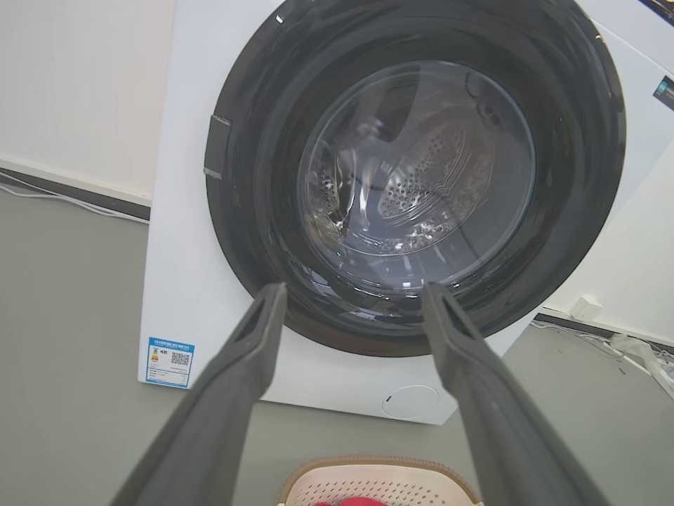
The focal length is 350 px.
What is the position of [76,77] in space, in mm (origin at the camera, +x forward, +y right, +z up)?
(819, -623, 420)

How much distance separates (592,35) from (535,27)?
58 mm

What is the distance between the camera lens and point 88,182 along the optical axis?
3.122ft

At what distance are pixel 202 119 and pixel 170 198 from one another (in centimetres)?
10.7

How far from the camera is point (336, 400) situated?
0.619m

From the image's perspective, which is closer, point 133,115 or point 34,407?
point 34,407

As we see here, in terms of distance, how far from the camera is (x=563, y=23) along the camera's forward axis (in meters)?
0.303

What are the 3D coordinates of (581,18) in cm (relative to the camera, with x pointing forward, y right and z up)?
(30.0, 23.5, 22.6)

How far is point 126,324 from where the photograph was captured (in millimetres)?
674

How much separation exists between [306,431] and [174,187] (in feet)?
1.477

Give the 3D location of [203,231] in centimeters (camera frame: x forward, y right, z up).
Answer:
(44.4, -17.0, 2.7)

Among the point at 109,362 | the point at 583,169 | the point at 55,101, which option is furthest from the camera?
the point at 55,101

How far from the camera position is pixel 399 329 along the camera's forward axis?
495 millimetres

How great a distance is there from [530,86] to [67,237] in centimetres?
96.9

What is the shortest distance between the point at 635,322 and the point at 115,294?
5.826ft

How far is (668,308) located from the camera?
4.166ft

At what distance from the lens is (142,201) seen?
967 millimetres

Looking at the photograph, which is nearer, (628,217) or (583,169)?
(583,169)

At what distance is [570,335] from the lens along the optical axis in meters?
1.182

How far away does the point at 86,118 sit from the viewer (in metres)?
0.870

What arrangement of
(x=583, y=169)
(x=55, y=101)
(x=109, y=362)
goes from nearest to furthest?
1. (x=583, y=169)
2. (x=109, y=362)
3. (x=55, y=101)

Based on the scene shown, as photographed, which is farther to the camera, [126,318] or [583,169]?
[126,318]

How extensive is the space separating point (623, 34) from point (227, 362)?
512mm
